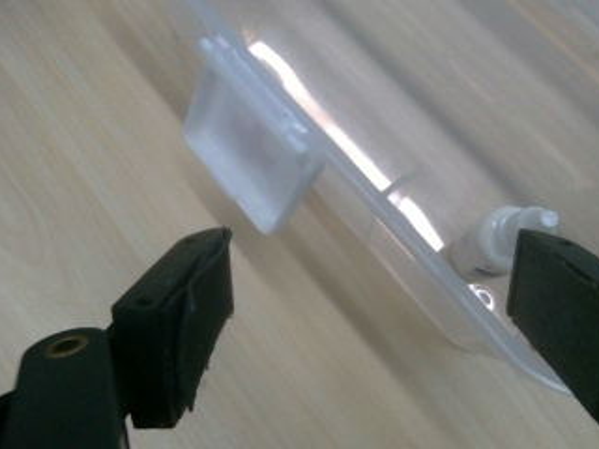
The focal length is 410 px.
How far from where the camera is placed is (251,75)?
0.151 m

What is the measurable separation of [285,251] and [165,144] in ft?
0.331

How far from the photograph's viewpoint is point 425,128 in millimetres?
246

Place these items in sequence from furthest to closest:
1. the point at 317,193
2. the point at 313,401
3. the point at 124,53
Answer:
the point at 124,53 → the point at 317,193 → the point at 313,401

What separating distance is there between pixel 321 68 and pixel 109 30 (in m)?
0.144

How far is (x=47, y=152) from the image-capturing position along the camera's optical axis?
0.264 m

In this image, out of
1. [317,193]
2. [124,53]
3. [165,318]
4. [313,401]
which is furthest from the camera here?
[124,53]

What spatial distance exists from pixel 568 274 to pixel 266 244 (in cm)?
17.7

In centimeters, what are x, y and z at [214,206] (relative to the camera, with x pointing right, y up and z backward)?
(-5.0, 1.1, -24.6)

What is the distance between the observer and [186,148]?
0.256 m

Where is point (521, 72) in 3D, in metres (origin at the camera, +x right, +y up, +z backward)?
(0.142, 0.098, -0.249)

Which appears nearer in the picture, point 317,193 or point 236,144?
point 236,144

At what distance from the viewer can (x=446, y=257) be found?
0.747 feet

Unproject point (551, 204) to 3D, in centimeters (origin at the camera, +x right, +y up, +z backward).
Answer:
(14.9, 1.2, -22.9)

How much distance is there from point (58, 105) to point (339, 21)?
0.619 feet

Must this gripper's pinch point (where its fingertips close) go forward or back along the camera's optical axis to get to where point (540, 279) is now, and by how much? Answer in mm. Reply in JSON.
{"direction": "back", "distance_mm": 27}

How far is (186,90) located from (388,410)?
0.226 m

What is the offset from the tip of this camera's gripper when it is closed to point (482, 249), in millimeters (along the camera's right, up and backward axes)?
(64, -5, -65)

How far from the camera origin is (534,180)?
233mm

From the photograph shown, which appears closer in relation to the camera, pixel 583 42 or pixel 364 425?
pixel 364 425

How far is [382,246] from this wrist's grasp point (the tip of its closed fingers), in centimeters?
12.5

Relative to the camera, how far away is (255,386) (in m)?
0.221

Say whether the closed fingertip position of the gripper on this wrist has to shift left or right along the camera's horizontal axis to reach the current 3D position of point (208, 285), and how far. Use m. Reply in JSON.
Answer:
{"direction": "left", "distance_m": 0.037}

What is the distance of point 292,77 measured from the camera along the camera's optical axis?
26.1 cm

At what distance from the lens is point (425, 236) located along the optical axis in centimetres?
23.1

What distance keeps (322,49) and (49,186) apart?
0.190 m
